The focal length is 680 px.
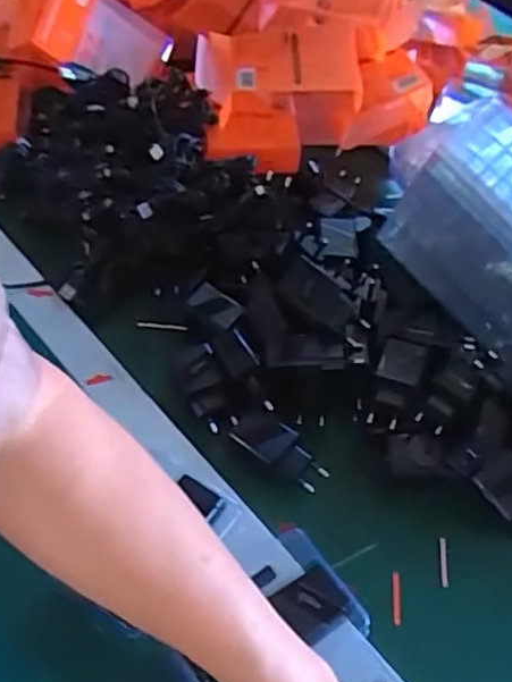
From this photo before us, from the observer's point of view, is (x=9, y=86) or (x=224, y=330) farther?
(x=9, y=86)

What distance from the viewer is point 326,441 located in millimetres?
542

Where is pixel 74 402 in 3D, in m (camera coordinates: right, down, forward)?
(-0.082, 0.030, 0.312)

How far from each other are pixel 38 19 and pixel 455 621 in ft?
2.489

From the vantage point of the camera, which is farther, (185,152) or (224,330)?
(185,152)

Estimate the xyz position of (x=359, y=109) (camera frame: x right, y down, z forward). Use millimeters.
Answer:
(108, -230, 741)

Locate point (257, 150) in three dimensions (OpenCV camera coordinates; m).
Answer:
(0.003, -0.180, 0.706)

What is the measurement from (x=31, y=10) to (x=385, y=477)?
65.2 centimetres

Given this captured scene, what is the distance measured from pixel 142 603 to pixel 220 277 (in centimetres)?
37.7

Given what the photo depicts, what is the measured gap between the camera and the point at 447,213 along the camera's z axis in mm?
554

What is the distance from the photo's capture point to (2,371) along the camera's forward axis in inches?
10.91

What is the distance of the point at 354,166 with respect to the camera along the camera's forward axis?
788 mm

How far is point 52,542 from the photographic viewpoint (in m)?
0.307

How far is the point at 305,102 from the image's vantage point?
74.7cm

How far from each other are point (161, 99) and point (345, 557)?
1.629 ft

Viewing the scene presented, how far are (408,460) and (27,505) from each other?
0.327 metres

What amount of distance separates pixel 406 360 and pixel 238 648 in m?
0.317

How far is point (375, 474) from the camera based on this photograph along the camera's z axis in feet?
1.716

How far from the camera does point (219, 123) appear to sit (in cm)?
71.6

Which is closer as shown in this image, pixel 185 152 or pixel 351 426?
pixel 351 426

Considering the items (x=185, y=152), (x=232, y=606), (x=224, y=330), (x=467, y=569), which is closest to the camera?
(x=232, y=606)

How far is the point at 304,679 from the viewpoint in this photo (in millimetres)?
306

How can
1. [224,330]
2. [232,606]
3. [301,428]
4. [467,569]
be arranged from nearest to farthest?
1. [232,606]
2. [467,569]
3. [301,428]
4. [224,330]
